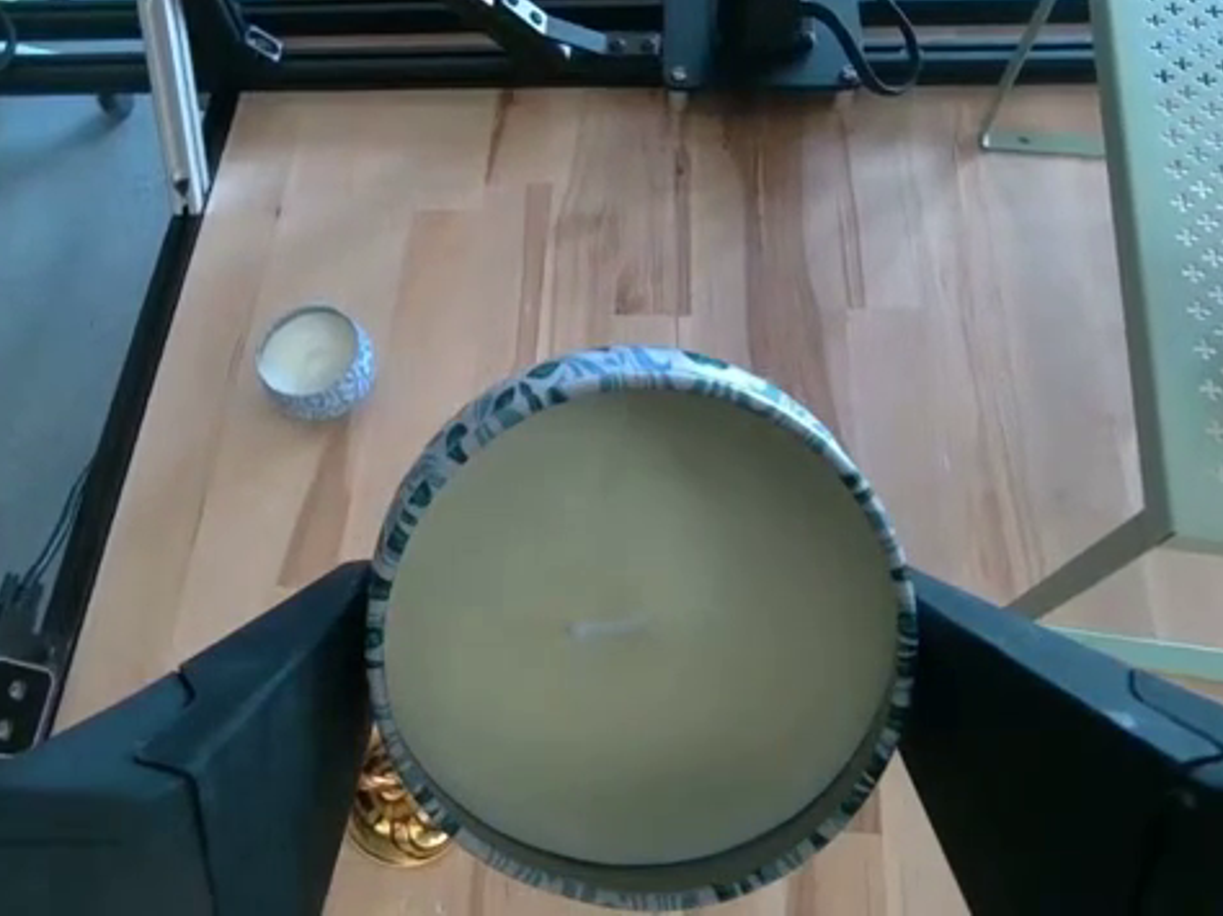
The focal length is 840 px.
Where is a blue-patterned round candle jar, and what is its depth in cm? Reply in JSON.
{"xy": [313, 359], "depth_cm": 46.3}
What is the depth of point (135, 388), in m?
0.50
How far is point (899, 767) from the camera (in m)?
0.38
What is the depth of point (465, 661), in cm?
9.4
